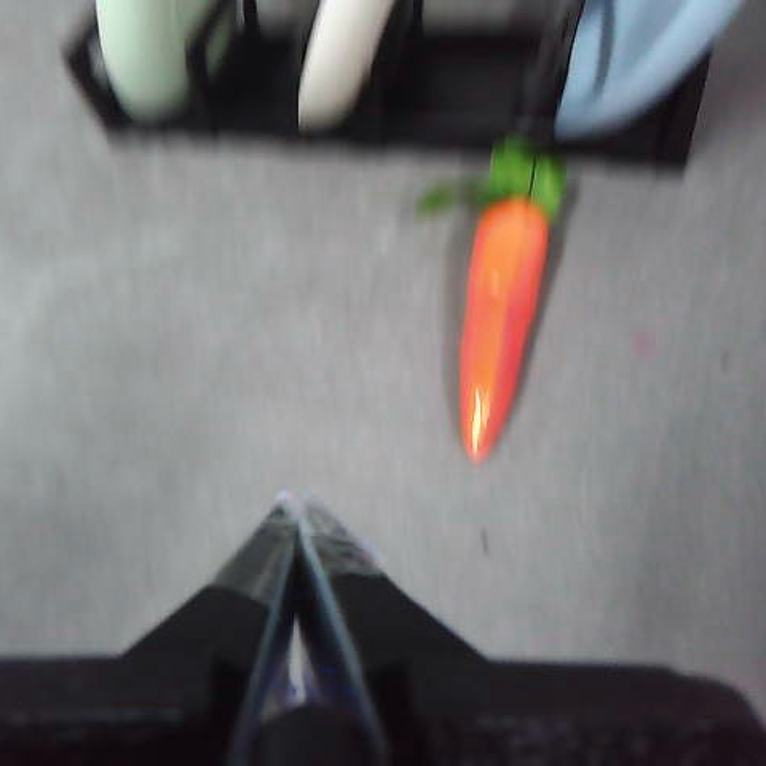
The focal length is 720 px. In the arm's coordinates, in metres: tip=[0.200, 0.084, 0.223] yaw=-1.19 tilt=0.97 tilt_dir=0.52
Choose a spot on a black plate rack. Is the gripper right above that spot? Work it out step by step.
Black plate rack: pixel (254, 117)
Going straight down, the gripper lands at: (395, 712)
Offset right in the picture: about -0.067 m
Offset up in the picture: about 0.370 m
Picture right, in the arm's axes = (cos(yaw), sin(yaw)) = (cos(-1.19), sin(-1.19)) = (0.372, -0.928)
Picture up, in the arm's axes = (-sin(yaw), cos(yaw)) = (0.928, 0.372)
Move = offset right * picture right + offset up * picture up = -0.067 * (0.372, -0.928) + 0.370 * (0.928, 0.372) = (0.318, 0.200) m
Goal = tip + move = (0.200, 0.084) + (0.318, 0.200) = (0.518, 0.284) m
Distance to move = sqrt(0.318^2 + 0.200^2) = 0.376 m
Lined up (within 0.02 m)? 0.376 >= 0.02, so no
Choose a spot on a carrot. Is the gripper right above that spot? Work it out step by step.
Carrot: pixel (503, 313)
Going straight down, the gripper lands at: (395, 712)
Offset right in the picture: about 0.069 m
Offset up in the picture: about 0.175 m
Picture right, in the arm's axes = (cos(yaw), sin(yaw)) = (cos(-1.19), sin(-1.19)) = (0.372, -0.928)
Picture up, in the arm's axes = (-sin(yaw), cos(yaw)) = (0.928, 0.372)
Move = offset right * picture right + offset up * picture up = 0.069 * (0.372, -0.928) + 0.175 * (0.928, 0.372) = (0.188, 0.001) m
Goal = tip + move = (0.200, 0.084) + (0.188, 0.001) = (0.388, 0.085) m
Distance to move = sqrt(0.188^2 + 0.001^2) = 0.188 m
Lined up (within 0.02 m)? 0.188 >= 0.02, so no
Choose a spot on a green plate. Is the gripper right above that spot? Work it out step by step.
Green plate: pixel (153, 48)
Going straight down, the gripper lands at: (395, 712)
Offset right in the picture: about -0.110 m
Offset up in the picture: about 0.350 m
Picture right, in the arm's axes = (cos(yaw), sin(yaw)) = (cos(-1.19), sin(-1.19)) = (0.372, -0.928)
Picture up, in the arm's axes = (-sin(yaw), cos(yaw)) = (0.928, 0.372)
Move = offset right * picture right + offset up * picture up = -0.110 * (0.372, -0.928) + 0.350 * (0.928, 0.372) = (0.284, 0.232) m
Goal = tip + move = (0.200, 0.084) + (0.284, 0.232) = (0.484, 0.316) m
Distance to move = sqrt(0.284^2 + 0.232^2) = 0.367 m
Lined up (within 0.02 m)? 0.367 >= 0.02, so no
